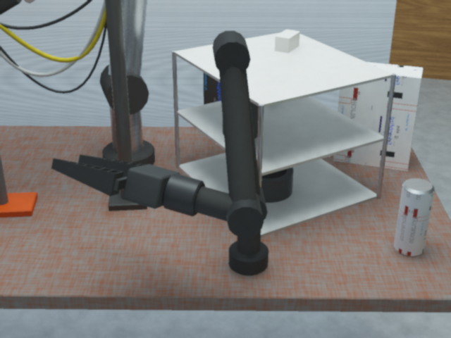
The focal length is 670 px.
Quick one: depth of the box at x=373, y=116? roughly 1.44m
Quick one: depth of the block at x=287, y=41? roughly 1.34m
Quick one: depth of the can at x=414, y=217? roughly 1.15m
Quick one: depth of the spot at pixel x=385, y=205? roughly 1.35m
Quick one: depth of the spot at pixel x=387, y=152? roughly 1.47m
